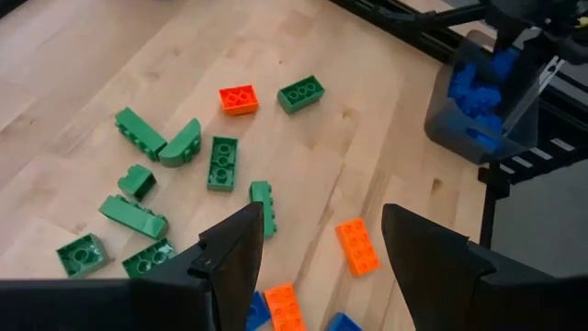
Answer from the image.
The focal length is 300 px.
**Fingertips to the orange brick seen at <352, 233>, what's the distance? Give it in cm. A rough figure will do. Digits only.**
28

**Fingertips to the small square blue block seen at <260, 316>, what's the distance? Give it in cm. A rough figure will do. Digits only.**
25

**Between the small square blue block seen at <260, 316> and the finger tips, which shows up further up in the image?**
the finger tips

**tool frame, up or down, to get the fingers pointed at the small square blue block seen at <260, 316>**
down

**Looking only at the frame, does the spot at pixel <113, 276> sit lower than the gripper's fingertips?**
yes

